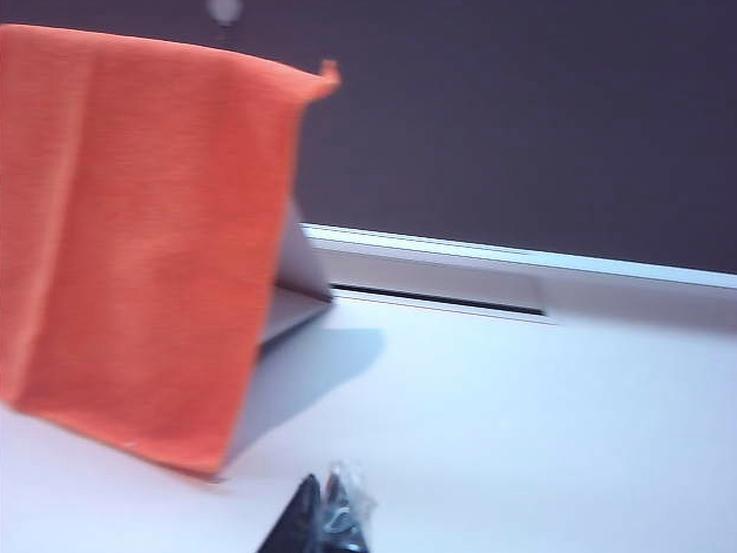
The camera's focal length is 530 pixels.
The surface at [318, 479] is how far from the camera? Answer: That's 313 millimetres.
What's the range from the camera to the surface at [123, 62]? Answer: The depth is 314 millimetres.
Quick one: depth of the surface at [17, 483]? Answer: I'd say 291 millimetres.
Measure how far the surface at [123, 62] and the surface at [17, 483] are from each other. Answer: They're about 242 millimetres apart.
